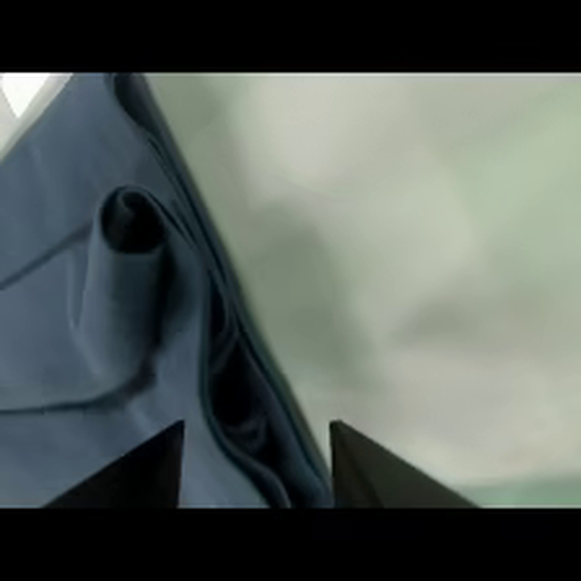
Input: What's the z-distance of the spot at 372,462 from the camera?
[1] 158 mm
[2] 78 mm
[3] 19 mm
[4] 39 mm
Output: [1] 158 mm
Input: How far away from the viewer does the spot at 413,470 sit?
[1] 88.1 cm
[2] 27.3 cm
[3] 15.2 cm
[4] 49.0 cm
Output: [3] 15.2 cm
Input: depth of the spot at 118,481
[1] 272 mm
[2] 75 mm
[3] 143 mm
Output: [3] 143 mm
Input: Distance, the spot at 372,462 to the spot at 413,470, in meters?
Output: 0.011 m
